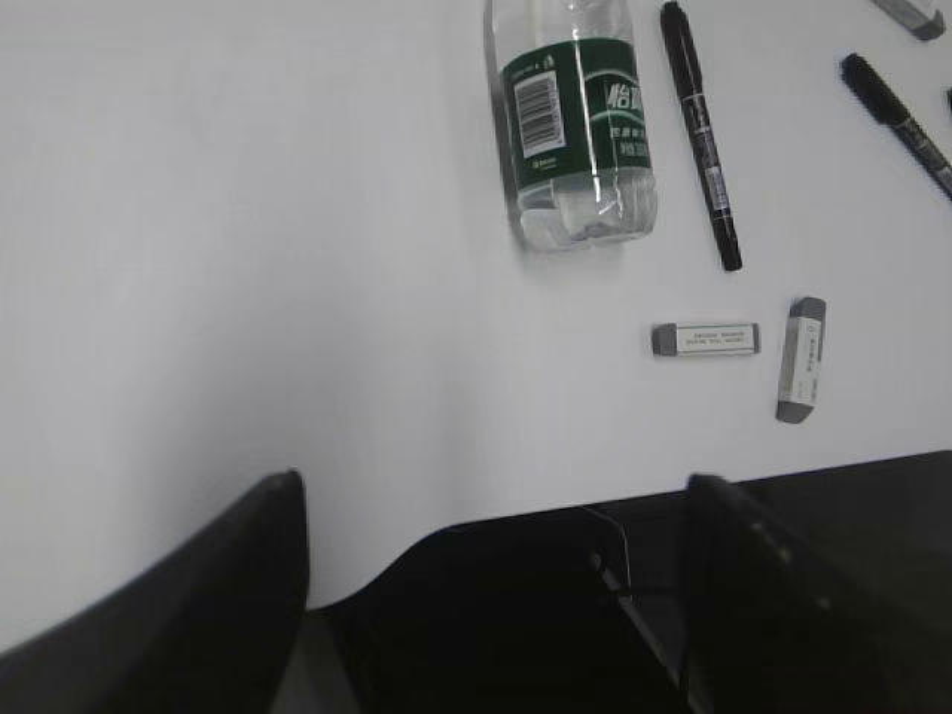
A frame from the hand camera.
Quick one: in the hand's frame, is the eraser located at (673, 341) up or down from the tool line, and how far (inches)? It's 2.2in down.
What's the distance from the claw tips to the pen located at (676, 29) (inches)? Distance is 12.7in.
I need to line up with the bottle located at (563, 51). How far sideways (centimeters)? 3.0cm to the right.
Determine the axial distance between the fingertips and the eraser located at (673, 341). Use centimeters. 23.1cm forward.
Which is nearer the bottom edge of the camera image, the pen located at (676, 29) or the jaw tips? The jaw tips are closer to the bottom edge than the pen located at (676, 29).
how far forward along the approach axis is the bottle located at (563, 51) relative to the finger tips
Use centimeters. It's 21.2cm.
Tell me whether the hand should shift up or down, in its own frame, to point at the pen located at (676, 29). Move up.
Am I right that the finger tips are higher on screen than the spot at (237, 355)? No.
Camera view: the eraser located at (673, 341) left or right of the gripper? Right, no doubt.
